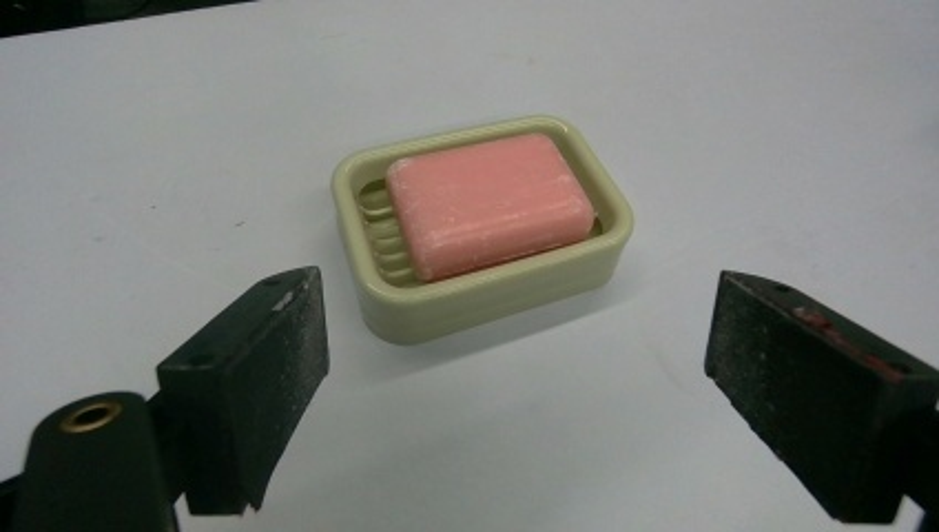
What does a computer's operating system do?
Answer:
It manages the computer's hardware and lets other programs run.
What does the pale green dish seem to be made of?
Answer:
It seems to be made of plastic.
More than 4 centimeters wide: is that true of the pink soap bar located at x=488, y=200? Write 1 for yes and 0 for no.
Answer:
1
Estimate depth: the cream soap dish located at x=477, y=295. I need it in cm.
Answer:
19.2
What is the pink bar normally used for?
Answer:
Washing hands or body
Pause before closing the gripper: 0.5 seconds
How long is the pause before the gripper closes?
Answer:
The pause is 0.5 seconds.
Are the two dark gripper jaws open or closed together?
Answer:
The jaws are open, with a wide gap between them.
